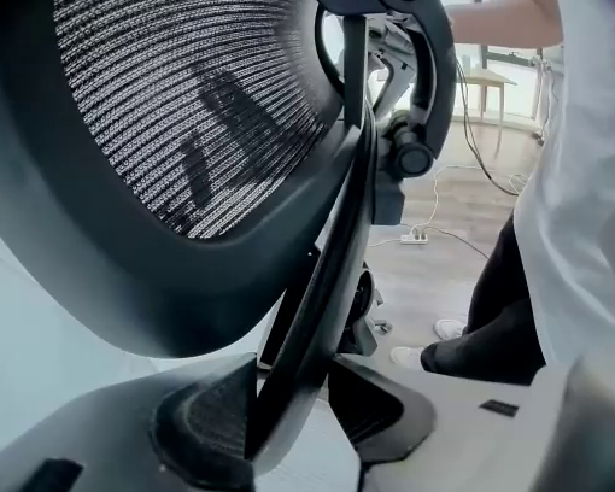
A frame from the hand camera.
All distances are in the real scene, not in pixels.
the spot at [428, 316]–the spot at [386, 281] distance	33.6cm
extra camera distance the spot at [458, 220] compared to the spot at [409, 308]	19.5cm
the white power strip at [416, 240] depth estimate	119.6cm
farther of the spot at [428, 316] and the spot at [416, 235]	The spot at [416, 235]
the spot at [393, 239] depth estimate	129.6cm
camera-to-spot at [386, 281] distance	112.8cm
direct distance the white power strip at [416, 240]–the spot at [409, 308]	48.7cm
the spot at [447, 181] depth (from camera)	141.1cm
